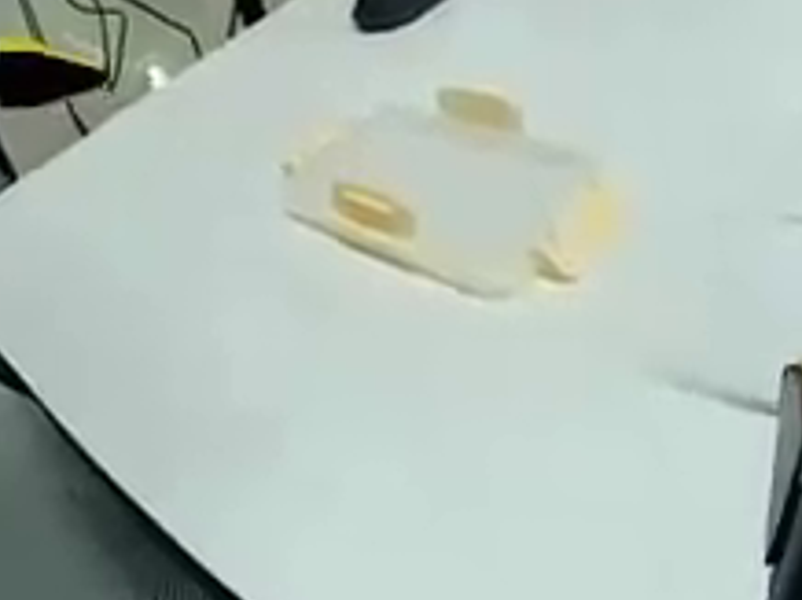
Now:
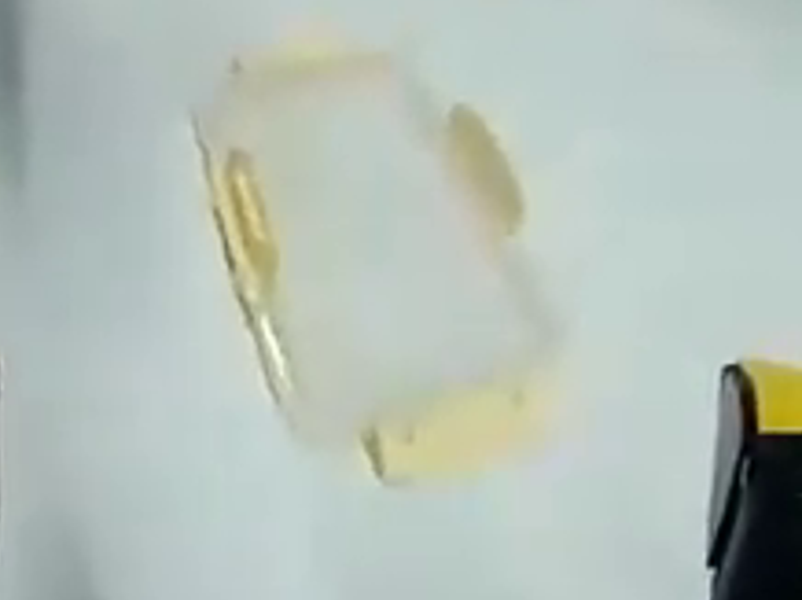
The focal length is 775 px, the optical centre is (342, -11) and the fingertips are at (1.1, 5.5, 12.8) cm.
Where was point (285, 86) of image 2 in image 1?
[327, 156]
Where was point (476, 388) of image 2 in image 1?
[570, 196]
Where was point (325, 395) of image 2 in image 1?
[492, 265]
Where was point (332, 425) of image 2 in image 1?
[508, 276]
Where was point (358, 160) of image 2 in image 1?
[403, 162]
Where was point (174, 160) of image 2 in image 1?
[289, 238]
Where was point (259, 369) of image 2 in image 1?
[438, 285]
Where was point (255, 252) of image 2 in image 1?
[391, 223]
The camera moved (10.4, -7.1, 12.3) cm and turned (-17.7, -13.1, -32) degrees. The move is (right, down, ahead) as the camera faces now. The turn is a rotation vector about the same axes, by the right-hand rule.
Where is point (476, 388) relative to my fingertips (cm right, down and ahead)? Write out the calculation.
Same point in image 1: (570, 196)
Lens distortion: significant, but it mostly cancels in the depth
Corrected for the turn = (570, 196) rotated by (17.7, 13.1, 32) degrees = (664, 109)
Parallax in y = 109 - 388 = -279 px
Pixels from centre = 109 - (-11) = 120 px
Depth = (focal length * move down - pixels from centre * move ahead) / parallax = (775 * (-7.1) - 120 * 12.3) / (-279) = (-5502.5 - 1476) / (-279) = -6978.5 / (-279) = 25.0 cm
Right of the camera ~ 4.8 cm
Down from the camera ~ 14.4 cm
From the fingertips = (right, down, depth) - fingertips = (4.8, 14.4, 25.0) - (1.1, 5.5, 12.8) = (3.7, 8.9, 12.2) cm
Between the fingers? no
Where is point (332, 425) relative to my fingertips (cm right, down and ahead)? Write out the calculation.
Same point in image 1: (508, 276)
Lens distortion: too large to triangulate
Depth ~ 23.3 cm
Right of the camera ~ -0.3 cm
Down from the camera ~ 14.8 cm
From the fingertips = (right, down, depth) - fingertips = (-0.3, 14.8, 23.3) - (1.1, 5.5, 12.8) = (-1.4, 9.3, 10.5) cm
Between the fingers? no
